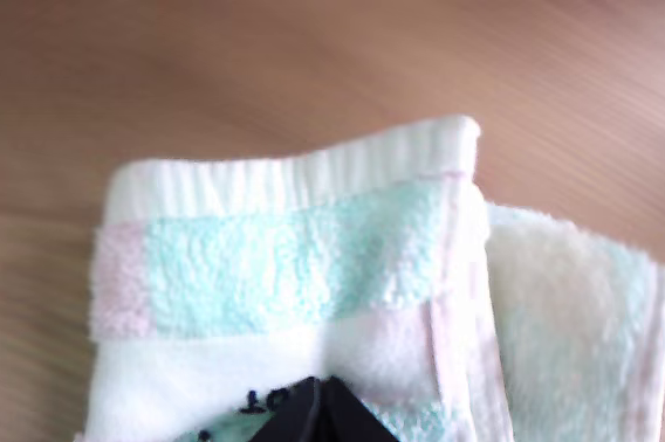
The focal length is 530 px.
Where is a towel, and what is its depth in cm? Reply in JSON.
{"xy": [251, 277], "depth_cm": 13.3}
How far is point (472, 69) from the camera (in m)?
0.149
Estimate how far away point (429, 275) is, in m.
0.126
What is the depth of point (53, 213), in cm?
14.6
